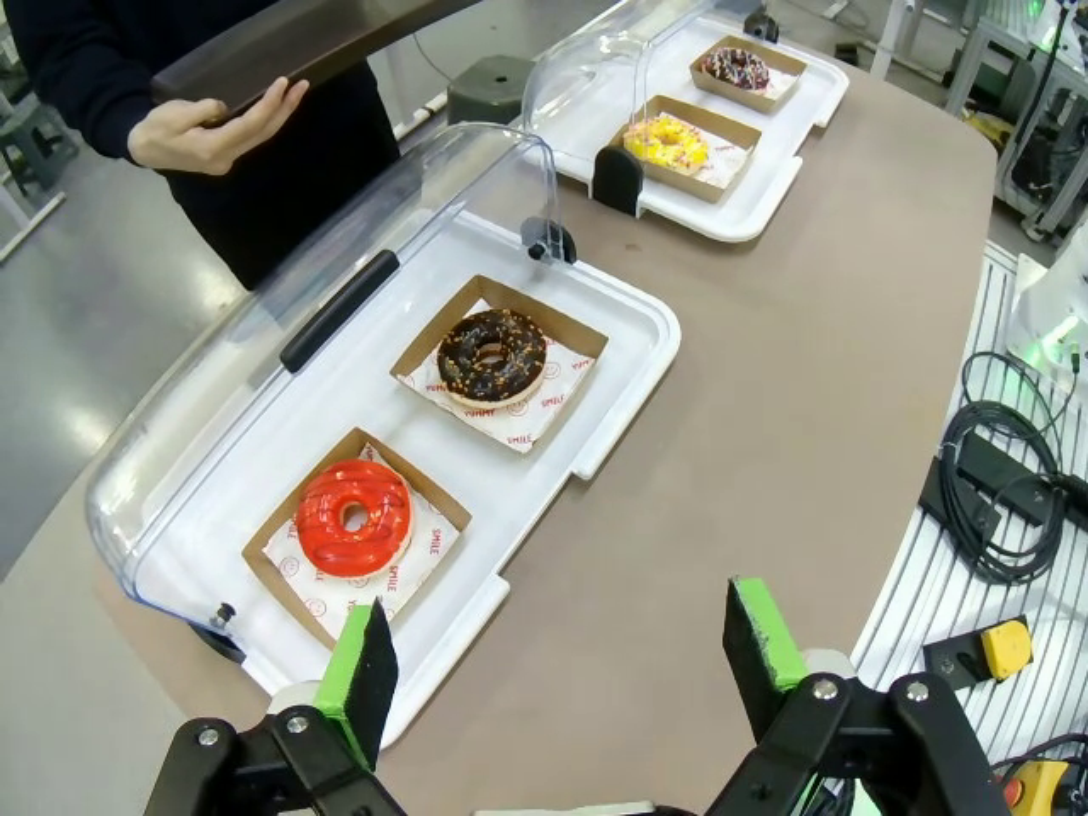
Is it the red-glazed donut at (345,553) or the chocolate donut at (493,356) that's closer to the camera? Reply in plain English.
The red-glazed donut is closer to the camera.
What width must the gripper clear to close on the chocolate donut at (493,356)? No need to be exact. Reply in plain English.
That'd be about 0.09 meters.
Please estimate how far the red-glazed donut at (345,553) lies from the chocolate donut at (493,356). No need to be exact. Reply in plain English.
Around 0.20 meters.
